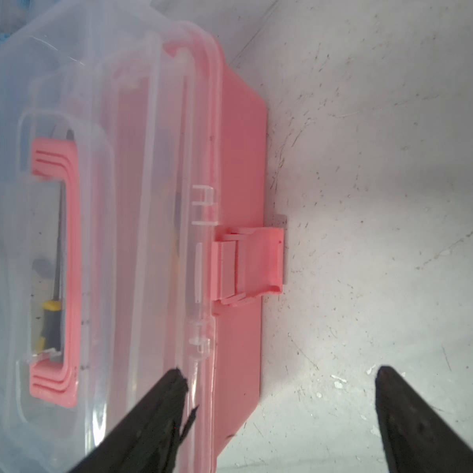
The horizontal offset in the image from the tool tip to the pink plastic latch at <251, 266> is 1.9 centimeters to the left.
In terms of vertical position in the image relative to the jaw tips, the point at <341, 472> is further down.
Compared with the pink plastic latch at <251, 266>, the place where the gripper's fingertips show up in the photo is lower.
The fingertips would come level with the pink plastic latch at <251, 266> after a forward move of 9.0 centimeters.
